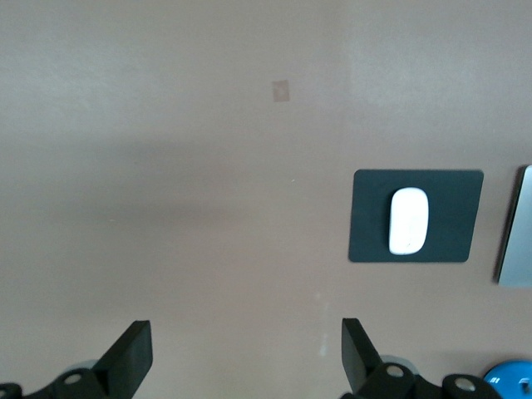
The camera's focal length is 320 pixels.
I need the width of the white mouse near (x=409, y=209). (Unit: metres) Approximately 0.060 metres.
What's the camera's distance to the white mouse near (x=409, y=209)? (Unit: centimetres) Approximately 50.9 centimetres.
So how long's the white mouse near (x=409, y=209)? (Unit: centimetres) Approximately 11.0 centimetres.
